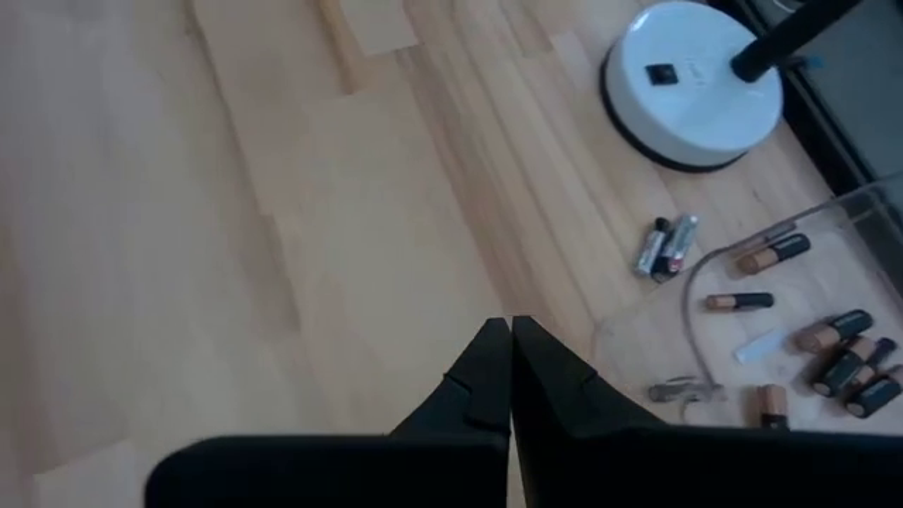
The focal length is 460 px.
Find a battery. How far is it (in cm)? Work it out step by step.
Location: (848, 325)
Endpoints: (799, 347), (869, 316)
Span in pixels = √((869 - 799)² + (347 - 316)²) = 77 px
Actual span ≈ 5.0 cm
Distance = focal length · actual span / span in pixels = 460 · 5.0 / 77 = 29.9 cm
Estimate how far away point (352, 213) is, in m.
0.276
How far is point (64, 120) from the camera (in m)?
0.265
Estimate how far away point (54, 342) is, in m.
0.231
